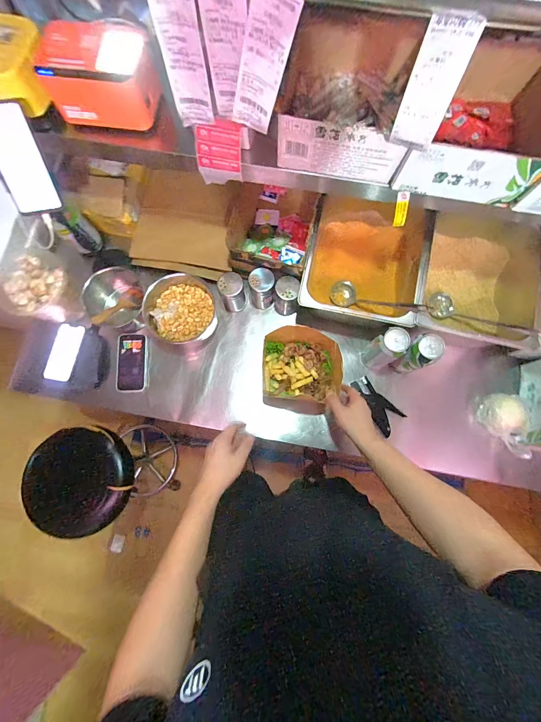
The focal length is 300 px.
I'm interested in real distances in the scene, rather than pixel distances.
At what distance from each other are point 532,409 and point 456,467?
333 millimetres

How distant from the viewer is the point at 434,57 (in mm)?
344

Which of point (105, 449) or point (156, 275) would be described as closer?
point (156, 275)

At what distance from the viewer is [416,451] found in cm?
104.7

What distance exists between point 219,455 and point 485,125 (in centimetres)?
76.3

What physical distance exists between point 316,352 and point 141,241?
0.561 metres

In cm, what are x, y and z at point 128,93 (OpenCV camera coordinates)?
(-24.4, -46.0, 52.5)

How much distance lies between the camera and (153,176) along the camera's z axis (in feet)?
2.640

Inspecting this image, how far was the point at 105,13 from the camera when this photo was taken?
2.078 feet

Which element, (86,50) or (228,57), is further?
(86,50)

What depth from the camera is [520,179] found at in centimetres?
48.6

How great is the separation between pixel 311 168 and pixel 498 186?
0.313m

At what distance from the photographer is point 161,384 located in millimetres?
807

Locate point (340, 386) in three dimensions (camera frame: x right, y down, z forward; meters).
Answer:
(0.164, 0.060, 0.710)

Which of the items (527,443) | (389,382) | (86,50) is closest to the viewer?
(86,50)

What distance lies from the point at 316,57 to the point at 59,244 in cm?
76.4

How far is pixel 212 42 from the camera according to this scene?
0.375 metres

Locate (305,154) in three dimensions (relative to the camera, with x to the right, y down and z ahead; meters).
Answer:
(0.060, -0.355, 0.525)

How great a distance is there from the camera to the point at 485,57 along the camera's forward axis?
53.6cm

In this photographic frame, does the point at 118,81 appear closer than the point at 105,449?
Yes

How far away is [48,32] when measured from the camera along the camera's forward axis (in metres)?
0.495

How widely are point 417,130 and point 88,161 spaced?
2.480ft

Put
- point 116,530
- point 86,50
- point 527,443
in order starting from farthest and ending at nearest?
1. point 116,530
2. point 527,443
3. point 86,50
